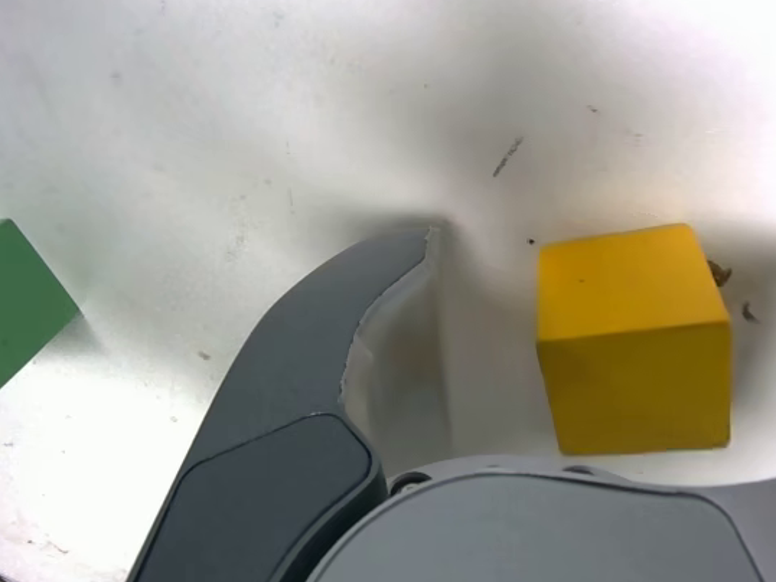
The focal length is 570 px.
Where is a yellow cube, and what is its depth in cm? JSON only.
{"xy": [632, 314], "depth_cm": 12.1}
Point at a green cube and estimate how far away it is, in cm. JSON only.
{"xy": [23, 307], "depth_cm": 18.1}
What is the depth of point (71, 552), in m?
0.323
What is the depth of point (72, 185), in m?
0.169
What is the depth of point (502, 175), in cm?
14.5
